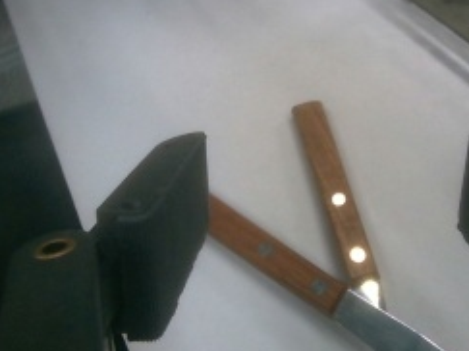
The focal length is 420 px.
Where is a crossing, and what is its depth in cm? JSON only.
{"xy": [342, 247], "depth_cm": 17.4}
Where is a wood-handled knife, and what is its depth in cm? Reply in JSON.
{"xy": [275, 255], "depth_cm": 17.2}
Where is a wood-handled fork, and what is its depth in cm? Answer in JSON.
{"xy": [332, 188], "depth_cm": 19.1}
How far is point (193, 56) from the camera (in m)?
0.261
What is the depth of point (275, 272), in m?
0.169
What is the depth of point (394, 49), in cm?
25.8
